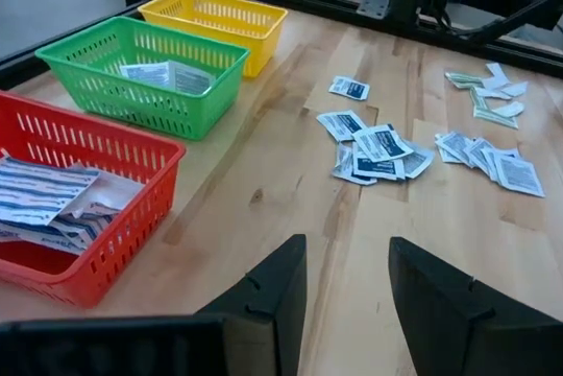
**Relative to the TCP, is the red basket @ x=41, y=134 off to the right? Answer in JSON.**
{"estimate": false}

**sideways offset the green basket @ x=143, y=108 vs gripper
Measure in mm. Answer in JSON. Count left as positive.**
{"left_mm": 169}

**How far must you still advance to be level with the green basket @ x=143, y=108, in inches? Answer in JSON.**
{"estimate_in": 8.2}

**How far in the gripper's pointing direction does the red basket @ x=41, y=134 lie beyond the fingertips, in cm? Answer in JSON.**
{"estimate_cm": 14.8}

